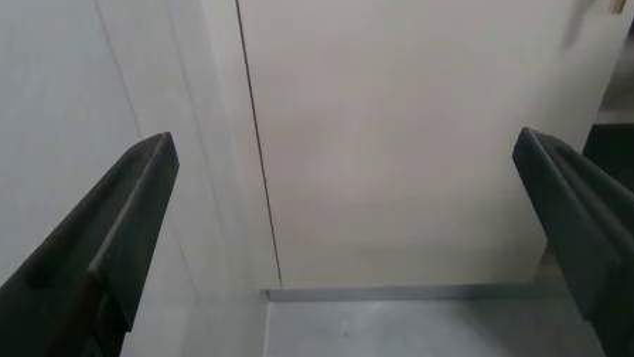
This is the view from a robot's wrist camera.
From where the camera sits, does the surface at 245,234 lie nearer than the surface at 432,30? (yes/no)
Answer: no
camera-to-surface at 437,352 minus camera-to-surface at 337,88? Report lengths in m. A rough figure will do.
Answer: about 0.28 metres
What's the depth of the surface at 544,88 in this frame? Report lengths in m. A rough figure will do.
Answer: about 0.49 metres
